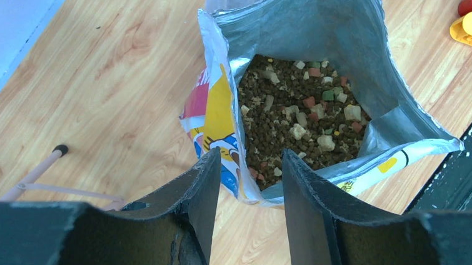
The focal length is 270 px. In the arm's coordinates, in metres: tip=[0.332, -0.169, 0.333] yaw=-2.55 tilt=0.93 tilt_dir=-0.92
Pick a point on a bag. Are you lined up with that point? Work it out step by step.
Bag: pixel (325, 9)
Going straight down, the gripper lands at: (263, 140)
Offset right in the image ≈ 0.062 m
Offset up in the image ≈ 0.130 m
Image right, in the arm's axes = (cos(yaw), sin(yaw)) = (cos(-2.55), sin(-2.55)) = (-0.830, -0.558)
Image up, in the arm's axes = (-sin(yaw), cos(yaw)) = (0.558, -0.830)
Move = offset right × image right + offset up × image up = 0.062 × (-0.830, -0.558) + 0.130 × (0.558, -0.830) = (0.021, -0.142) m
Target = tip + move = (0.332, -0.169) + (0.021, -0.142) = (0.353, -0.311) m
Length of the move = √(0.021² + (-0.142)²) = 0.144 m
Lined up (within 0.02 m)? 0.144 ≥ 0.02, so no
